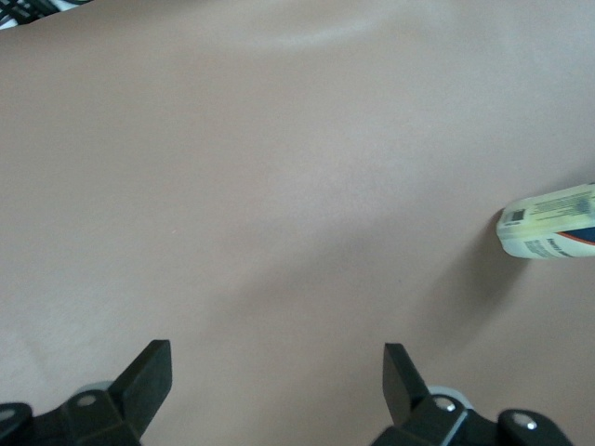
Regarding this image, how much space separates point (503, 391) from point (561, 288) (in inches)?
6.17

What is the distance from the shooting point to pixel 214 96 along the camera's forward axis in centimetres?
37.9

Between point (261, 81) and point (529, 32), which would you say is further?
point (529, 32)

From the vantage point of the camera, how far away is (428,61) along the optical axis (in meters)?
0.461

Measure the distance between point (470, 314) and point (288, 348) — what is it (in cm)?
22.1

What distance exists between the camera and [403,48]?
454mm

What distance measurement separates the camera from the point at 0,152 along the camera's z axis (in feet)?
1.052

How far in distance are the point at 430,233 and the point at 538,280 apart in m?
0.164

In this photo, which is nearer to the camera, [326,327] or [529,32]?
[326,327]

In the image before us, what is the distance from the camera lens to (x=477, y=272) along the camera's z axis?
16.96 inches

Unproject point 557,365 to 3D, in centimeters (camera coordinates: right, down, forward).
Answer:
(31.7, 17.1, 44.0)

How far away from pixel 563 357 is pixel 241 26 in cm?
55.4

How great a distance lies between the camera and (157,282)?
339 mm

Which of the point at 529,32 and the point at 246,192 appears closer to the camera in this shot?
the point at 246,192

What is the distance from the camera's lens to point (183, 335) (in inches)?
13.29

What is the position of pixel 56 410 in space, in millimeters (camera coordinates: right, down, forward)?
(-72, 54, 106)

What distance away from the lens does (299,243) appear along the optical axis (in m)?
0.379

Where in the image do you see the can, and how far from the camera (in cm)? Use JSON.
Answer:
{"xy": [549, 223], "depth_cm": 38.1}
